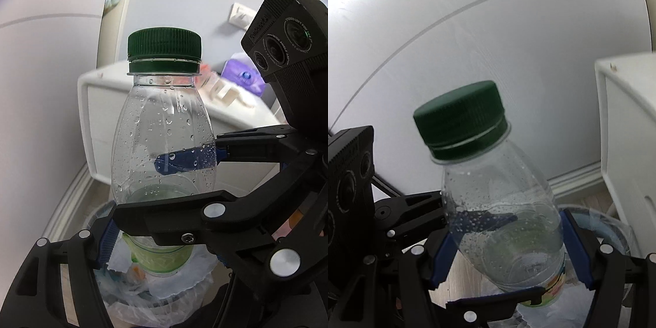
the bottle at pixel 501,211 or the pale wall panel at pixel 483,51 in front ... the bottle
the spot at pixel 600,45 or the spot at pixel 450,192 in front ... the spot at pixel 450,192
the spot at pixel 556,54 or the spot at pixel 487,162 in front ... the spot at pixel 487,162
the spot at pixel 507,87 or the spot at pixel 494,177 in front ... the spot at pixel 494,177
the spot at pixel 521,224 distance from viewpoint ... 8 cm
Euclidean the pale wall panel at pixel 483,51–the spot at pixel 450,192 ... 26 cm
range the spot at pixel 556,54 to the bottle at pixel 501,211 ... 30 cm
